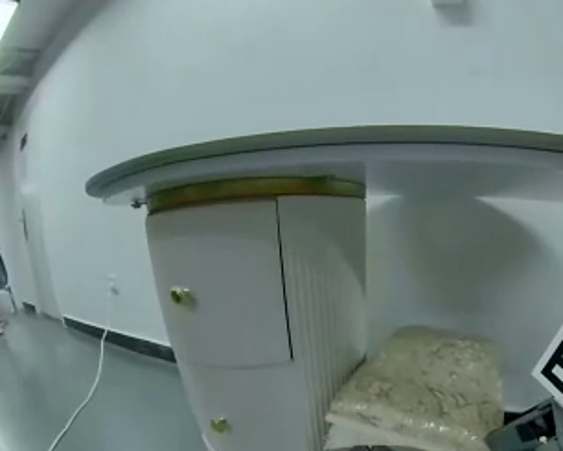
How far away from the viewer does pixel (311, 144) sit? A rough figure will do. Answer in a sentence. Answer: Relative to the camera, pixel (311, 144) sits at a depth of 0.23 m.
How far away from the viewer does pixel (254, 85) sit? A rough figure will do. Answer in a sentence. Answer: Relative to the camera, pixel (254, 85) sits at a depth of 0.98 m.
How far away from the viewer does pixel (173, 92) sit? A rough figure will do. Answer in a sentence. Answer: Relative to the camera, pixel (173, 92) sits at a depth of 1.21 m.
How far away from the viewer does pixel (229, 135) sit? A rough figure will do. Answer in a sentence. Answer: Relative to the camera, pixel (229, 135) sits at a depth of 1.04 m.
